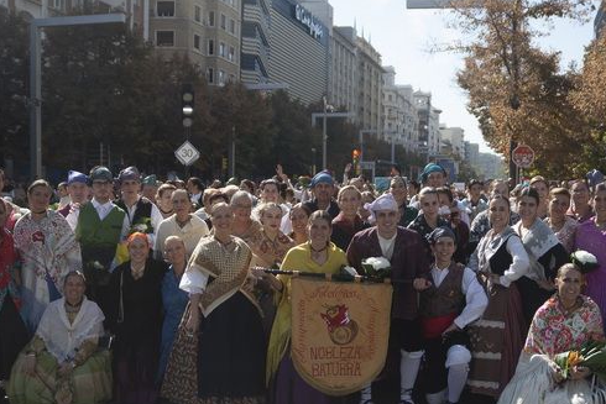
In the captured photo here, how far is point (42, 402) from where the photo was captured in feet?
24.4

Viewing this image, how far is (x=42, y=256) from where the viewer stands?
8288 millimetres

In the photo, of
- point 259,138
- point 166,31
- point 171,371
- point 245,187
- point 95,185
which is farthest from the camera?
point 166,31

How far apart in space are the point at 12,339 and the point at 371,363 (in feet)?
10.4

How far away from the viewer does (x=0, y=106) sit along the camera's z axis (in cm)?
3345

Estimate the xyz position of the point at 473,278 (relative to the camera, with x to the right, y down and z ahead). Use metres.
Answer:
(1.47, 0.66, 7.32)

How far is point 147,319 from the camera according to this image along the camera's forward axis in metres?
7.88

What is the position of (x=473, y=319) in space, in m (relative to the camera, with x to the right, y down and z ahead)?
(1.44, 0.99, 7.15)

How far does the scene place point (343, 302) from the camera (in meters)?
7.22

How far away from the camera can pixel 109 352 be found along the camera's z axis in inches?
309

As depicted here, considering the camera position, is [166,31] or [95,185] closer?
[95,185]

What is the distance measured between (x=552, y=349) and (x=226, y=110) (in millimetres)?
42387

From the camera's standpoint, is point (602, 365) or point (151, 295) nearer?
point (602, 365)

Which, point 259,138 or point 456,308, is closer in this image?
point 456,308

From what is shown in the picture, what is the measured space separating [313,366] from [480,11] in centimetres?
2554

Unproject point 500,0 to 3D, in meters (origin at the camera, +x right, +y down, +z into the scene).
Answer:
(6.93, -7.06, 30.12)

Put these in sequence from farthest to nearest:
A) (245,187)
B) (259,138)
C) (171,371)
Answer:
(259,138), (245,187), (171,371)

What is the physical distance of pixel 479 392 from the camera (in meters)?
7.13

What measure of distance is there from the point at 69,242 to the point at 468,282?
3817 millimetres

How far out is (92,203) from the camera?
933 cm

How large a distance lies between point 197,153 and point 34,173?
13.1ft

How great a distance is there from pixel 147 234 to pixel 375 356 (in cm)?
304

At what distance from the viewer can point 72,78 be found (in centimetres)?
3514
